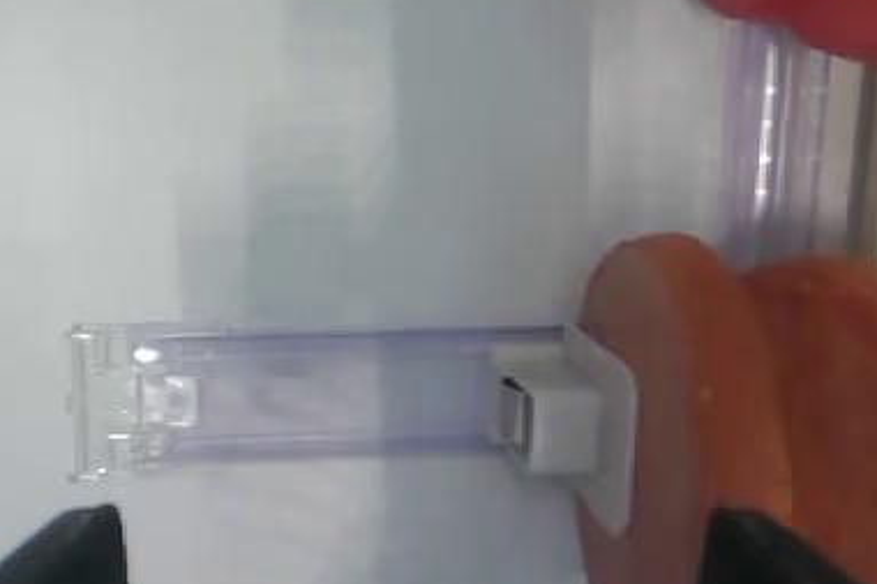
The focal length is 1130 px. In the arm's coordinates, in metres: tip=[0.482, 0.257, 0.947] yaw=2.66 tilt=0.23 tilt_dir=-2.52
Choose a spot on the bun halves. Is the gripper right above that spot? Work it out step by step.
Bun halves: pixel (820, 458)
Going straight down, the gripper lands at: (333, 291)
Error right in the image ~ 0.103 m
Error up in the image ~ -0.031 m
Image right, in the arm's axes = (cos(yaw), sin(yaw)) = (cos(2.66), sin(2.66)) = (-0.886, 0.463)
Image up, in the arm's axes = (-sin(yaw), cos(yaw)) = (-0.463, -0.886)
Move = error right * image right + error up * image up = 0.103 * (-0.886, 0.463) + (-0.031) * (-0.463, -0.886) = (-0.077, 0.075) m
Target = tip + move = (0.482, 0.257) + (-0.077, 0.075) = (0.405, 0.332) m
Length of the move = sqrt((-0.077)**2 + 0.075**2) = 0.107 m
Lined up (within 0.02 m)? 0.107 >= 0.02, so no
